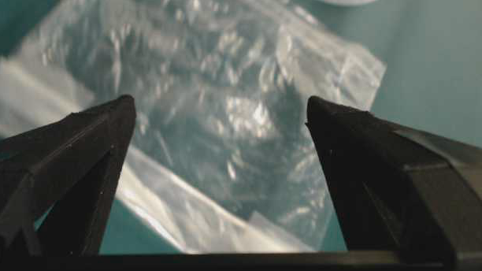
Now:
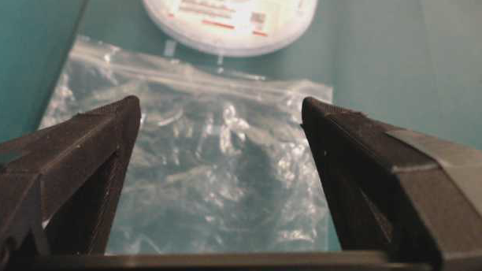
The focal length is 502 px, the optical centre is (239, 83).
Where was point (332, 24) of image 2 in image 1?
[406, 3]
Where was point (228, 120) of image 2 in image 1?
[278, 53]
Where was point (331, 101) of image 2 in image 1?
[378, 81]
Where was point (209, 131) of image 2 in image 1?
[255, 56]
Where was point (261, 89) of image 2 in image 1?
[319, 37]
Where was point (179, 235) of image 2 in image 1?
[193, 149]
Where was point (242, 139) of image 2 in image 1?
[285, 79]
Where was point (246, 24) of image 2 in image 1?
out of view
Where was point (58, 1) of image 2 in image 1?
out of view
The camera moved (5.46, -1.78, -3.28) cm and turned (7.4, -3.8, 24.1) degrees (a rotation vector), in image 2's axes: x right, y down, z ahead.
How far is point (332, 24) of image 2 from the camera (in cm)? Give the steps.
In image 1: (406, 3)
Lens distortion: small
With the camera's turn undone = (406, 3) rotated by (-7.4, 3.8, -24.1) degrees = (405, -2)
Disparity in x = 405 − 332 = 73 px
Pixels from centre = 405 − 239 = 166 px
Depth = (focal length × move right − pixels from centre × move ahead) ÷ disparity = (502 × 5.46 − 166 × (-3.28)) ÷ 73 = (2740.92 − (-544.48)) ÷ 73 = 3285.4 ÷ 73 = 45.0 cm
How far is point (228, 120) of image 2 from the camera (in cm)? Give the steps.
In image 1: (278, 53)
Lens distortion: small
With the camera's turn undone = (278, 53) rotated by (-7.4, 3.8, -24.1) degrees = (308, 96)
Disparity in x = 308 − 228 = 80 px
Pixels from centre = 308 − 239 = 69 px
Depth = (focal length × move right − pixels from centre × move ahead) ÷ disparity = (502 × 5.46 − 69 × (-3.28)) ÷ 80 = (2740.92 − (-226.32)) ÷ 80 = 2967.24 ÷ 80 = 37.1 cm
